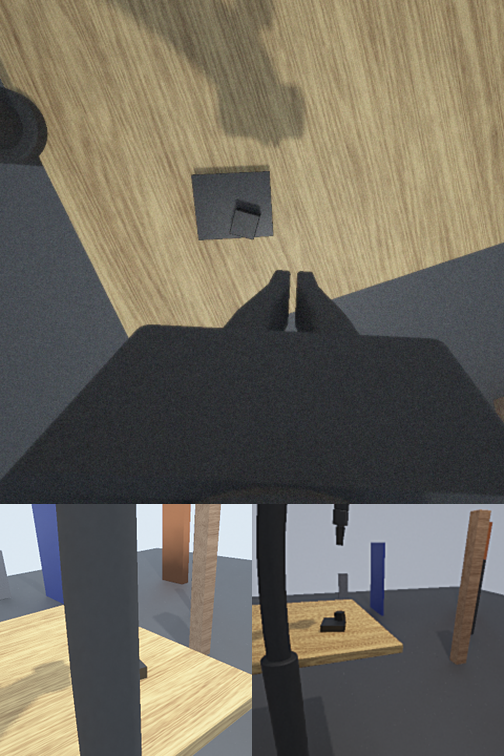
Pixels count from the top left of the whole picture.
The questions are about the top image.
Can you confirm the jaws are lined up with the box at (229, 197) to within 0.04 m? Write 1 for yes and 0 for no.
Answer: 0
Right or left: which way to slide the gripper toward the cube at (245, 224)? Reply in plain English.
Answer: In this image, the cube at (245, 224) sits on the gripper's left.
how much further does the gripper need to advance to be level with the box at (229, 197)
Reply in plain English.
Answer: In the pointing direction, the distance still to close between the jaws and the box at (229, 197) is 26.1 cm.
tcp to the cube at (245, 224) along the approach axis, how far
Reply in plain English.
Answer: The cube at (245, 224) lies ahead of the gripper tips, along the gripper axis, by 22.8 cm.
